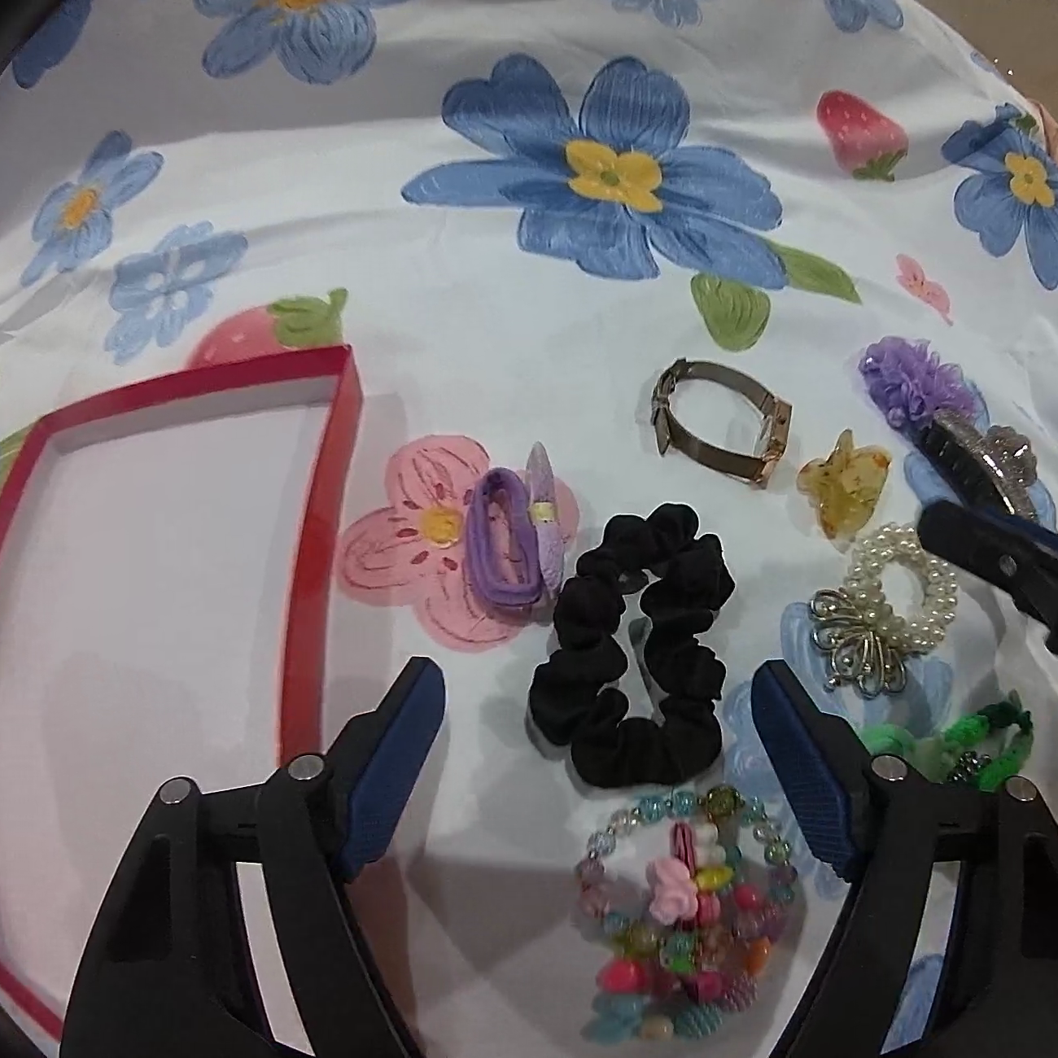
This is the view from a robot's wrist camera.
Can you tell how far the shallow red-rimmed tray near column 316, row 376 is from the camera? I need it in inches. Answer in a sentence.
The shallow red-rimmed tray near column 316, row 376 lies at roughly 6.8 in from the camera.
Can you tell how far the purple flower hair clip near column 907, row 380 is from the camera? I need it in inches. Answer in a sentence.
The purple flower hair clip near column 907, row 380 lies at roughly 9.4 in from the camera.
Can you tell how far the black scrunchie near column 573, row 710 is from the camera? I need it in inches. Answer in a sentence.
The black scrunchie near column 573, row 710 lies at roughly 5.0 in from the camera.
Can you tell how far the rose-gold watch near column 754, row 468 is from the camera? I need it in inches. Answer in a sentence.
The rose-gold watch near column 754, row 468 lies at roughly 7.6 in from the camera.
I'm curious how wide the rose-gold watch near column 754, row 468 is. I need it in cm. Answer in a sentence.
Width-wise, the rose-gold watch near column 754, row 468 comes in at 5.8 cm.
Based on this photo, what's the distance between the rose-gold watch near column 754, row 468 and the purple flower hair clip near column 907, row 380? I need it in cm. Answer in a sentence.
The straight-line distance between the rose-gold watch near column 754, row 468 and the purple flower hair clip near column 907, row 380 is 14.0 cm.
